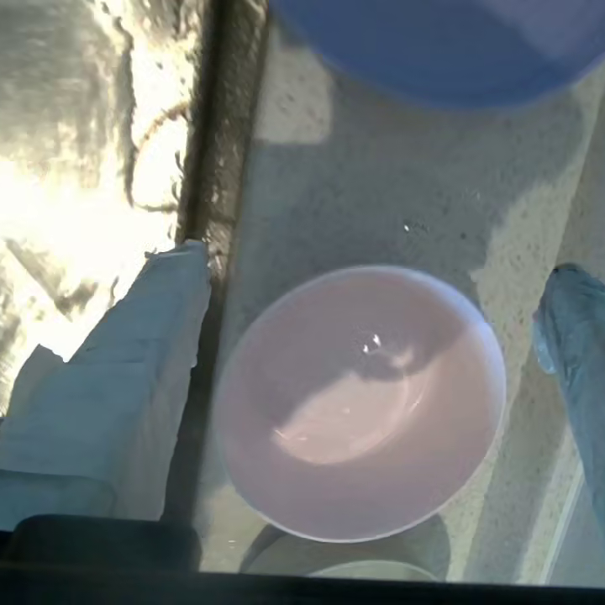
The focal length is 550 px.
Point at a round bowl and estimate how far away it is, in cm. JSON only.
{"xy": [361, 404], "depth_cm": 26.9}
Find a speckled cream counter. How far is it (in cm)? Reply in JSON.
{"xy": [390, 194], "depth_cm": 24.5}
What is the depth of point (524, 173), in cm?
25.4
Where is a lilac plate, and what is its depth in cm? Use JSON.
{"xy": [458, 42], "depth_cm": 21.4}
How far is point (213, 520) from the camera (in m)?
0.270
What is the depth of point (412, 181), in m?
0.245
